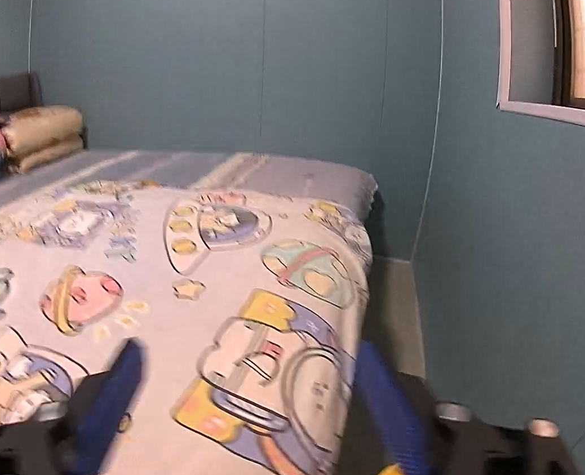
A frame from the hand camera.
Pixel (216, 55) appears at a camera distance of 159.1 cm.
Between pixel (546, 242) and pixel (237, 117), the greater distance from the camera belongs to pixel (237, 117).
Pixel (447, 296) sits 103.3 cm from the camera.
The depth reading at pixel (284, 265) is 58.6 cm.
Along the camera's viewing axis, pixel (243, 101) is 166.7 cm out.
